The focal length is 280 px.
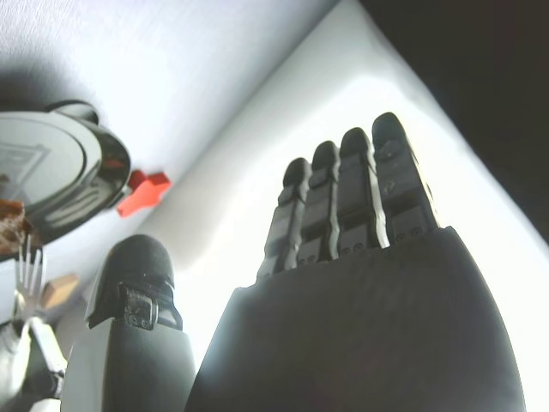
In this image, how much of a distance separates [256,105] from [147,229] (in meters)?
0.205

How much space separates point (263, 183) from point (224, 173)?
4.7 cm

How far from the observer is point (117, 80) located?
0.533 ft

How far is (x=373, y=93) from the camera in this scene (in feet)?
0.867

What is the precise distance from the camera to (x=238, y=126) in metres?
0.297

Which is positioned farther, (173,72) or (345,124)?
(345,124)

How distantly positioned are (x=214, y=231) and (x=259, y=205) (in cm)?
6.7

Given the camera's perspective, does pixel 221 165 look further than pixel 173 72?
Yes

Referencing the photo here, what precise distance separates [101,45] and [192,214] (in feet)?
0.699

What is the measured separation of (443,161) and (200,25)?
0.754 feet

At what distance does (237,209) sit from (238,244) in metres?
0.042

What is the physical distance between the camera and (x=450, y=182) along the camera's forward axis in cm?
26.4

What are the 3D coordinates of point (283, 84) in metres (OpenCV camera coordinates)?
(-0.007, -0.129, 0.279)

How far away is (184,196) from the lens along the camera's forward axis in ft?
1.079

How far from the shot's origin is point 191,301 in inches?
14.35

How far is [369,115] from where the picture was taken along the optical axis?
268 mm

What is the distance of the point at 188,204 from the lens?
0.331 m

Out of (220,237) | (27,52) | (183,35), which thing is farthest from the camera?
(220,237)

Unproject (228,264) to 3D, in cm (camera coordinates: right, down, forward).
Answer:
(-7.6, 6.3, 34.1)

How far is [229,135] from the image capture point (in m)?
0.302

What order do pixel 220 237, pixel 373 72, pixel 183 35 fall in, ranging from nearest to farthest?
pixel 183 35
pixel 373 72
pixel 220 237

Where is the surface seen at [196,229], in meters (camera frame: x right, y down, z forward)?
(-0.115, 0.019, 0.338)
